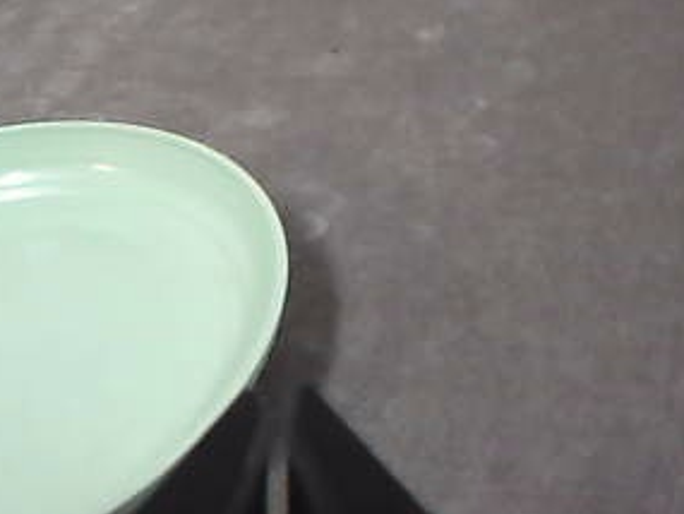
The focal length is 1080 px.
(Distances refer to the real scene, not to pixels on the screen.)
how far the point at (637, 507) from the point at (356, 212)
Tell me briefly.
roughly 14.0 centimeters
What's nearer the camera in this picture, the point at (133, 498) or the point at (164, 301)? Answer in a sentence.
The point at (133, 498) is closer to the camera.
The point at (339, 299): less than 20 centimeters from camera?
No
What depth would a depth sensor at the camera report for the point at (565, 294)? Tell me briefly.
Approximately 31.8 centimeters.
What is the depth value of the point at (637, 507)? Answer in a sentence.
It's about 25.8 centimeters away.
